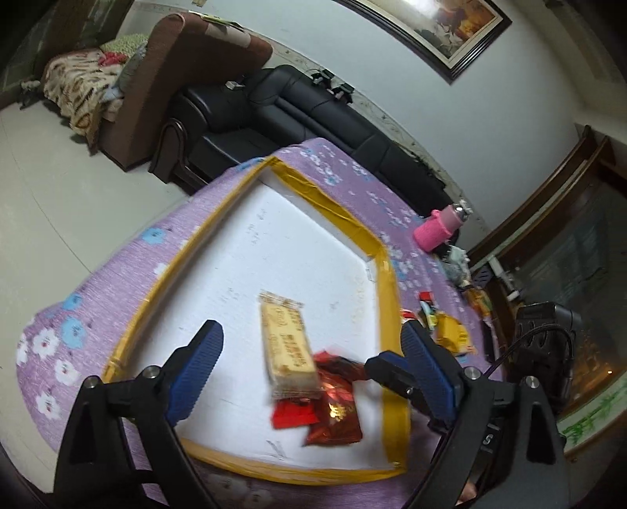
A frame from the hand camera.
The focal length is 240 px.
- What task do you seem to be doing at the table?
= Sorting or moving snack packets
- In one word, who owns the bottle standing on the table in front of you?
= Unknown
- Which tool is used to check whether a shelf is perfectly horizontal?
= A spirit level
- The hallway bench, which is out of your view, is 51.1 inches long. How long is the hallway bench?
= 51.1 inches
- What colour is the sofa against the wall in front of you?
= The sofa is black.
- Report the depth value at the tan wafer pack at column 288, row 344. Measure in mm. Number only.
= 174
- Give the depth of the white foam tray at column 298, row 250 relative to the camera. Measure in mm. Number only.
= 277
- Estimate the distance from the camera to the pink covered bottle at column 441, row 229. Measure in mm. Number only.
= 578
